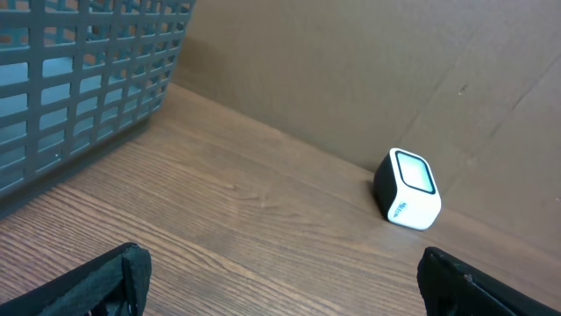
- shift to point the jaws at the basket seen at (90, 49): left by 16cm / up by 5cm
- fingertip distance (the white barcode scanner): 42cm
- TCP to the basket along tool axis: 17cm
